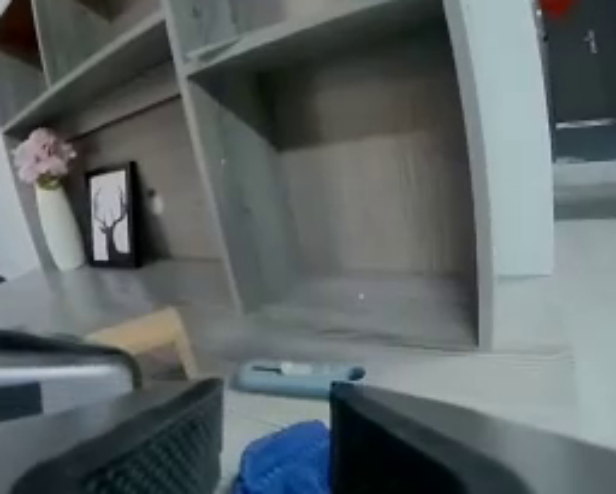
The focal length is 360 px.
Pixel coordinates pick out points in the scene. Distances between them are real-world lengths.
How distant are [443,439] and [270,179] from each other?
1.300ft

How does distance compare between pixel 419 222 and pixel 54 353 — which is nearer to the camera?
pixel 54 353

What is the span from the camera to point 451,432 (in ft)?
0.26

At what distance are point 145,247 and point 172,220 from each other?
108mm

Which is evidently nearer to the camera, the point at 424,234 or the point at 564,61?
the point at 424,234

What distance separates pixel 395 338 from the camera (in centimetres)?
32.0

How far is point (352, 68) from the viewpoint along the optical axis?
1.209 ft

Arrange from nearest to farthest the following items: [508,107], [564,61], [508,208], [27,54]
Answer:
1. [508,107]
2. [508,208]
3. [27,54]
4. [564,61]

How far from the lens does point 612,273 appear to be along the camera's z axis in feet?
1.07

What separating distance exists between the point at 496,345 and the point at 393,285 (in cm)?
14.7

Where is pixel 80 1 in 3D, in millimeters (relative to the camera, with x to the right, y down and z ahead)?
(-385, -415, 465)

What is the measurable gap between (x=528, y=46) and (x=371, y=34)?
147 mm

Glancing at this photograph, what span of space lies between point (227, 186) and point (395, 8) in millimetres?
237

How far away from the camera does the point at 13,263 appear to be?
165.1 centimetres

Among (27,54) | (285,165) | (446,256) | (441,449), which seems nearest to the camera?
(441,449)

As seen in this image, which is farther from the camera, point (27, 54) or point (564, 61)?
point (564, 61)

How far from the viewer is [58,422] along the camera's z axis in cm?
6.4

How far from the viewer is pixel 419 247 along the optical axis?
1.351 ft

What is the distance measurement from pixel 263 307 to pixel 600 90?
11.893 ft

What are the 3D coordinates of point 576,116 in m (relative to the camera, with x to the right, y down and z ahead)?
(2.402, -1.087, 2.723)

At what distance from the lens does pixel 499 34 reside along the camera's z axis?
0.930ft

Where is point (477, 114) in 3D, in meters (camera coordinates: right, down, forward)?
(0.112, -0.084, 0.218)

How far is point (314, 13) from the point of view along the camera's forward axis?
241mm
